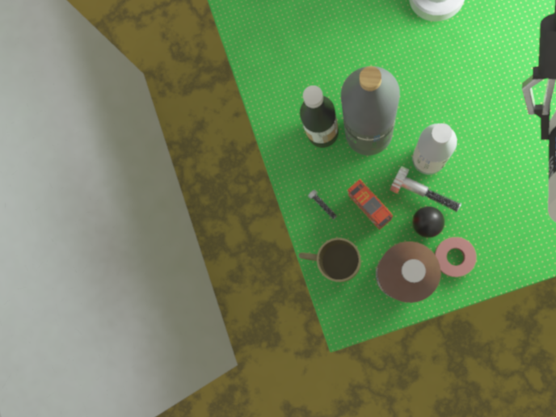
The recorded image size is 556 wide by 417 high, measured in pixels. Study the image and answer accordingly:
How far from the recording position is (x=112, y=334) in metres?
1.094

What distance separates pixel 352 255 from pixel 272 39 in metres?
0.450

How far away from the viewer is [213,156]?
6.532ft

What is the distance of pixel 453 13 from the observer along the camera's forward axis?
1.136m

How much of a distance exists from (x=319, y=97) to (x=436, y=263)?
11.89 inches

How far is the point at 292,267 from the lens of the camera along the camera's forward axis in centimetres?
191.0

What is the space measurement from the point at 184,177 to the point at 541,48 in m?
1.470

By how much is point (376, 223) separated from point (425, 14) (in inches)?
15.94

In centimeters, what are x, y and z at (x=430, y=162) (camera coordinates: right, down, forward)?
(25.3, -7.7, 101.5)

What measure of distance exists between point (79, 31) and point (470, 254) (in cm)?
110.0

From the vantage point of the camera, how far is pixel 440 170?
3.671ft

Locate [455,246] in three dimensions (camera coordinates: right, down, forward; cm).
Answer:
(31.4, 6.8, 108.0)

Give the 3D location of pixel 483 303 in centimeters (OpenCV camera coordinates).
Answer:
(61.3, 28.3, 181.7)

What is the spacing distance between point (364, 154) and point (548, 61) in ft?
1.664

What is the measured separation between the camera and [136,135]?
67.18 inches

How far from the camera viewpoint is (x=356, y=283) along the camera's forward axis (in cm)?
111.5

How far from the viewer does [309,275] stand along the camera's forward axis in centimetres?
112.9

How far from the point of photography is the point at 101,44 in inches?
66.67
